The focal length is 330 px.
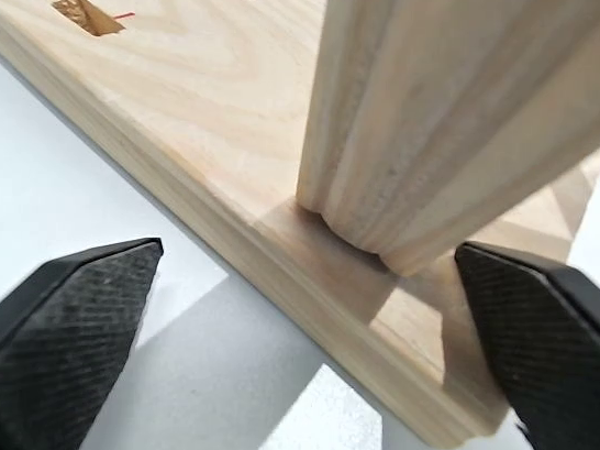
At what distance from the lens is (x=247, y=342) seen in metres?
0.10

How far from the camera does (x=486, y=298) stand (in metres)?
0.08

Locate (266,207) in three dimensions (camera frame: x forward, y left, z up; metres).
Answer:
(0.089, 0.009, 0.005)

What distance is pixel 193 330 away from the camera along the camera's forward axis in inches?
4.04

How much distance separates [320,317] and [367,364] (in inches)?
0.67

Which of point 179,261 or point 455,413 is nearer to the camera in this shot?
point 455,413

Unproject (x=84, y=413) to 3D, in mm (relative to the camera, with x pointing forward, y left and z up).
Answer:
(66, 43, -38)

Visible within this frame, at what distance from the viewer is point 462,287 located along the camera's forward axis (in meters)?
0.09

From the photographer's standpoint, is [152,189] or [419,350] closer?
[419,350]

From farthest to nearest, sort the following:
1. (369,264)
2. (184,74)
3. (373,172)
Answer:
1. (184,74)
2. (369,264)
3. (373,172)

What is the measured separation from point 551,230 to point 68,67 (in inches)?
6.62

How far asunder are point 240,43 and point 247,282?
9.6 centimetres

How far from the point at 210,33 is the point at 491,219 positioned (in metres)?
0.13

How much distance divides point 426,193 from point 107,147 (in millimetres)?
129

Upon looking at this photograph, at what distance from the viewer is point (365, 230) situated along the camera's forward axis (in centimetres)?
7.9

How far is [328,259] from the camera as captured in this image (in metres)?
0.08

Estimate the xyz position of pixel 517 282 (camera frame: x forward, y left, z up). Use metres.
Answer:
(0.069, -0.046, -0.012)

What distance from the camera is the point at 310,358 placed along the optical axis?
0.10 m

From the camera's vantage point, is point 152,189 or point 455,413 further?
point 152,189

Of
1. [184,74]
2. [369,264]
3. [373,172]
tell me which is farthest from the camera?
[184,74]

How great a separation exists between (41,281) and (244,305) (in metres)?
0.06

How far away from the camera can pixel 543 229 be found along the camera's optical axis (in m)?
0.11

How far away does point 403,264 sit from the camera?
8.2 cm
